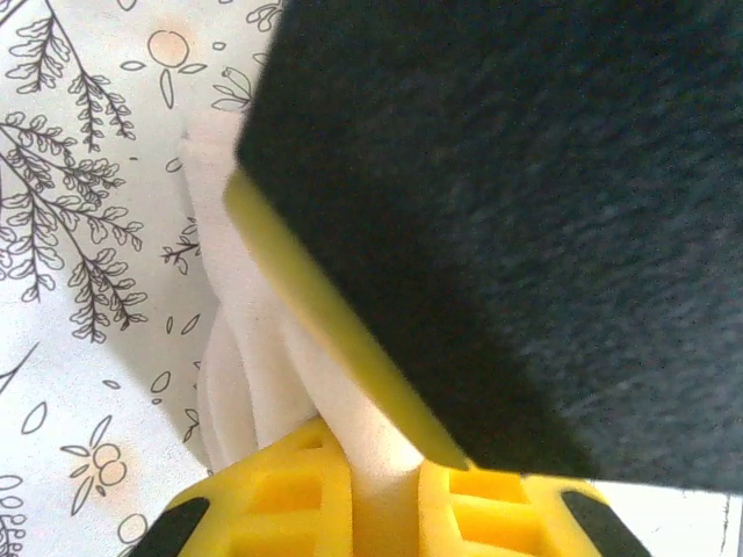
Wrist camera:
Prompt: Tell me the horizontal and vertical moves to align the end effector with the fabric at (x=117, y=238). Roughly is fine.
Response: Left by 2 inches; up by 1 inch

